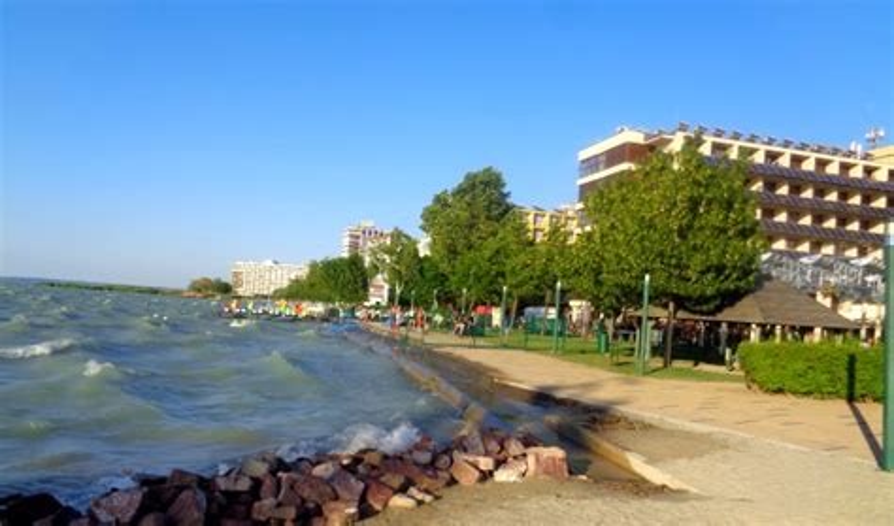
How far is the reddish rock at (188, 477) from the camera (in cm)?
936.3
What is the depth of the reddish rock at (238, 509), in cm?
852.7
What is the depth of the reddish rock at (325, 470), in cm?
961.7
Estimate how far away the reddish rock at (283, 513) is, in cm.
843.0
